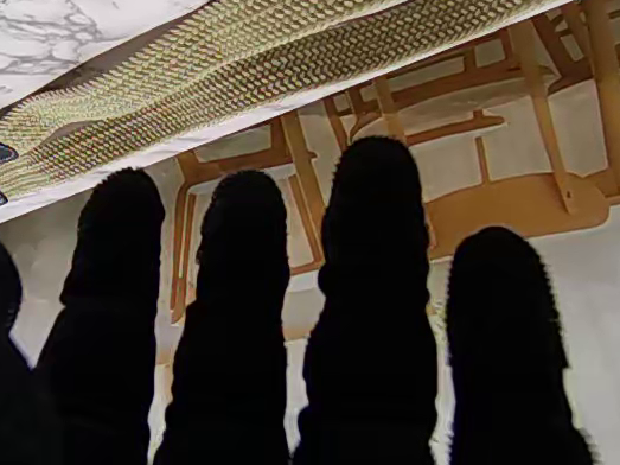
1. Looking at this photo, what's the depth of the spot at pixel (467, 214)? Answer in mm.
About 616 millimetres.
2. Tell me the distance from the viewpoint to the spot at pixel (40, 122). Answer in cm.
About 37.2 centimetres.
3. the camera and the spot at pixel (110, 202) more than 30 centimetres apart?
Nope.
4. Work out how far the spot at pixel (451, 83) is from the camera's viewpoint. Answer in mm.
About 632 millimetres.
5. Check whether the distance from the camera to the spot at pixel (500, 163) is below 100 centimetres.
Yep.
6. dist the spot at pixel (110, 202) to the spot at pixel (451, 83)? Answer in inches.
About 21.6 inches.
